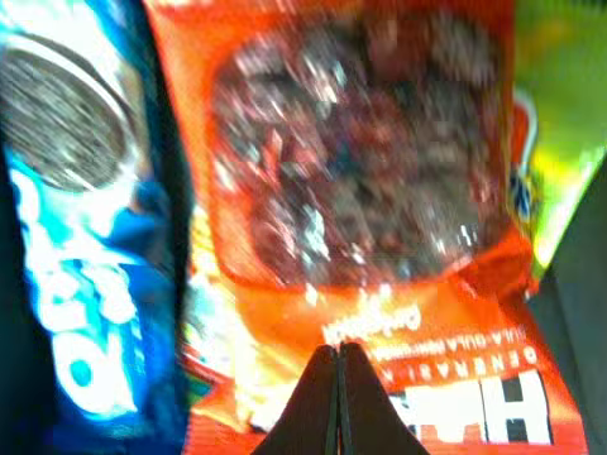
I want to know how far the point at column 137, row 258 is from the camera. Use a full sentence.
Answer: The distance between the camera and the point at column 137, row 258 comes out to 14.3 cm.
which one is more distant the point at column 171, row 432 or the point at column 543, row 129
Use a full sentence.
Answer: For the point at column 171, row 432 versus the point at column 543, row 129, the deeper object is the point at column 171, row 432.
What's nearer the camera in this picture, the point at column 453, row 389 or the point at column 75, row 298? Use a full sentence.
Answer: Of the point at column 453, row 389 and the point at column 75, row 298, the one in front from the camera's view is the point at column 453, row 389.
